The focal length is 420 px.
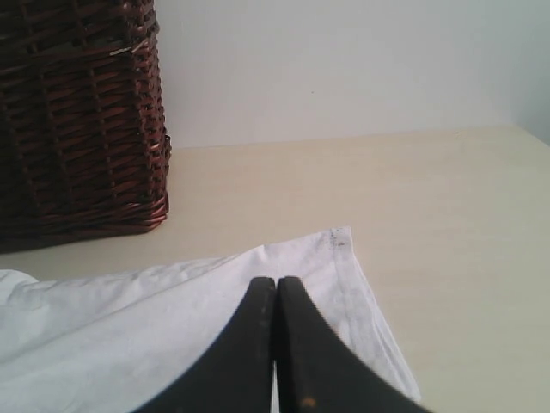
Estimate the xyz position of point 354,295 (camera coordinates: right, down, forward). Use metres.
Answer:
(0.073, 0.095, 0.383)

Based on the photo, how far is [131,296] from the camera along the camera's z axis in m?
0.391

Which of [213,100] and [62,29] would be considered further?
[213,100]

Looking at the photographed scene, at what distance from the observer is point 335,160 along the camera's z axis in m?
0.623

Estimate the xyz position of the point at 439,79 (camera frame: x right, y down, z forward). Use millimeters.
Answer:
(251, -167, 645)

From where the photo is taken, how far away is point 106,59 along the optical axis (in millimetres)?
388

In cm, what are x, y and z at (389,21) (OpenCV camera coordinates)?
(16.2, -23.5, 59.4)

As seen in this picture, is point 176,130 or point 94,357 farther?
point 176,130

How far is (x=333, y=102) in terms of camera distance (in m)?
0.657

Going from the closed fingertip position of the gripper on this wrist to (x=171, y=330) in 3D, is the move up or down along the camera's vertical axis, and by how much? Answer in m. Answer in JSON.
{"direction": "down", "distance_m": 0.085}

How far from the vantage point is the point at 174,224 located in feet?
1.628

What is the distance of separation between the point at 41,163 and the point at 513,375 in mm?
448

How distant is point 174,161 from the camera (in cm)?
64.6

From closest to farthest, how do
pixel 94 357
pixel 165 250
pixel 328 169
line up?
pixel 94 357 → pixel 165 250 → pixel 328 169

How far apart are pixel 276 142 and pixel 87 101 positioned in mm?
336

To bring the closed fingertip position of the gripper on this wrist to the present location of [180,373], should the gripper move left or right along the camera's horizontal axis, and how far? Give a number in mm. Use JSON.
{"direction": "left", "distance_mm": 69}

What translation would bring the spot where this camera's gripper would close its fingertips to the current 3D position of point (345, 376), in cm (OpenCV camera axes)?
(1.2, -0.1, -4.9)

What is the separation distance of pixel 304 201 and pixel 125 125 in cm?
22.6

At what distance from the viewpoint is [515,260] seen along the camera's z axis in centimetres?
41.6

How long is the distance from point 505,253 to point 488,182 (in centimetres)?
14.7

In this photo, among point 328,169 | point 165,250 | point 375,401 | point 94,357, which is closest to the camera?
point 375,401

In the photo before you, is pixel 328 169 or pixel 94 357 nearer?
pixel 94 357

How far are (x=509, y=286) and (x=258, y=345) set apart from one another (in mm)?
378

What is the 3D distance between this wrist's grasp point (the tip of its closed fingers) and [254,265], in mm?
309

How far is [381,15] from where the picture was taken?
589 millimetres

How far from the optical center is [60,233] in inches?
18.42

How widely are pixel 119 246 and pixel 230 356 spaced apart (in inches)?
16.58
